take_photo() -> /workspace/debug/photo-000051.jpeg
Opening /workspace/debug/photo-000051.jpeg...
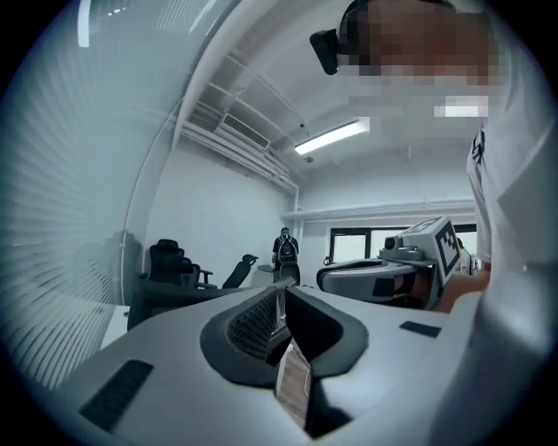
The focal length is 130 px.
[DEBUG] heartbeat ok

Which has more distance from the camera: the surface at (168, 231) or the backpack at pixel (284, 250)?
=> The backpack at pixel (284, 250)
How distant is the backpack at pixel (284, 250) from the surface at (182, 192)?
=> Around 196 centimetres
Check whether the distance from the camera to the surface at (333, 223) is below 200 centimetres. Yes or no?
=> No
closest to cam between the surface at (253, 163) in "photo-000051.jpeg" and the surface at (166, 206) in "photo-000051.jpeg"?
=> The surface at (166, 206) in "photo-000051.jpeg"
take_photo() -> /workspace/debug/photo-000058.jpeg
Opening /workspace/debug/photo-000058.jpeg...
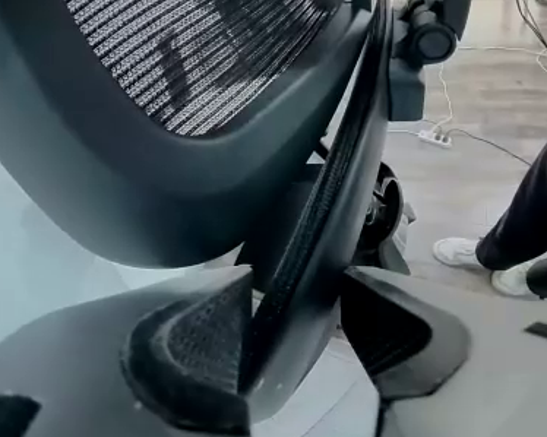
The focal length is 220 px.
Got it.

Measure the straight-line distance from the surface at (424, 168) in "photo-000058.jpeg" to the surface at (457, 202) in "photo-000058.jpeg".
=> Around 25 centimetres
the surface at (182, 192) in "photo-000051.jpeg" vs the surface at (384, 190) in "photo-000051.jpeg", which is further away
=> The surface at (384, 190) in "photo-000051.jpeg"
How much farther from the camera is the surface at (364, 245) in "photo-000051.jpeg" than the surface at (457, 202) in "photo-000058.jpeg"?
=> 178 centimetres
